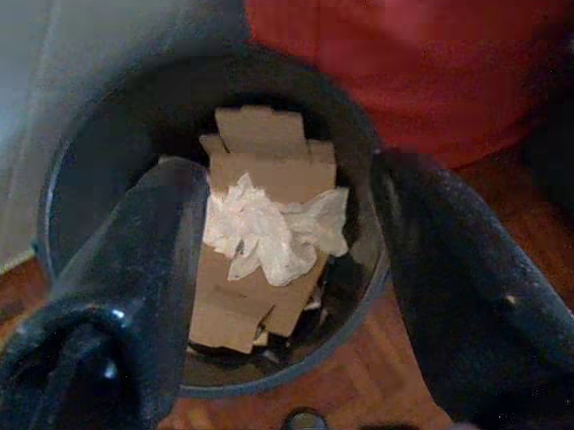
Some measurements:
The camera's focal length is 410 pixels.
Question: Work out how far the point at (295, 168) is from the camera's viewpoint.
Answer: 44.7 centimetres

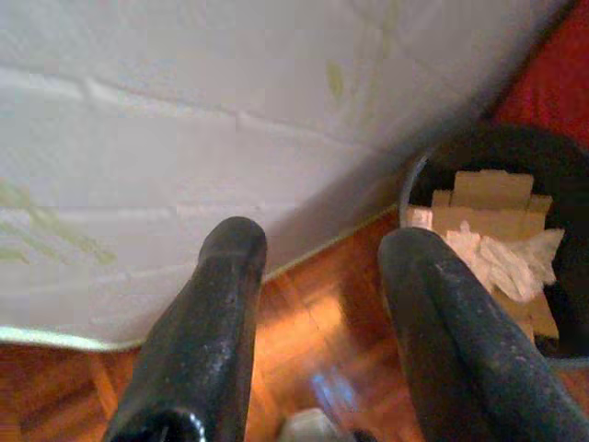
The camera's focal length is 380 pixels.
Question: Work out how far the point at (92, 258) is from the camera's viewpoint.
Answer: 31.5 centimetres

